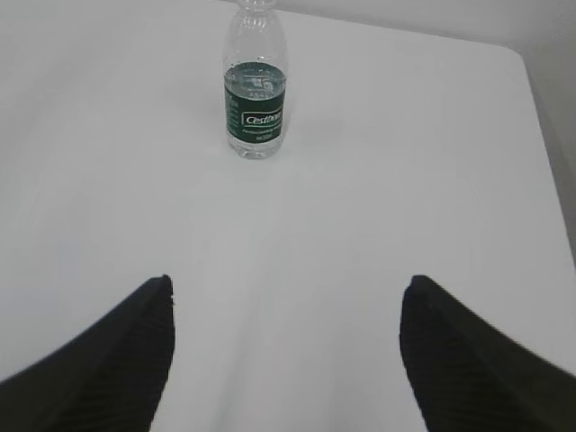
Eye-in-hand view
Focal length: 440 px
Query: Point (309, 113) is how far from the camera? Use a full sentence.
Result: The estimated depth of point (309, 113) from the camera is 0.517 m.
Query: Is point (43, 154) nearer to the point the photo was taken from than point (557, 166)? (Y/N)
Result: Y
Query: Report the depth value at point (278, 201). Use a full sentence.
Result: The estimated depth of point (278, 201) from the camera is 0.432 m.
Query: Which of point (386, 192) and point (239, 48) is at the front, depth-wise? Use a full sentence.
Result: Between point (386, 192) and point (239, 48), the one closer to the camera is point (239, 48).
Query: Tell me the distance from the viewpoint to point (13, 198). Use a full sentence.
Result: Point (13, 198) appears at a camera distance of 0.412 m.
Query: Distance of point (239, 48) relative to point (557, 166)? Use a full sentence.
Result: Point (557, 166) and point (239, 48) are 0.646 m apart.
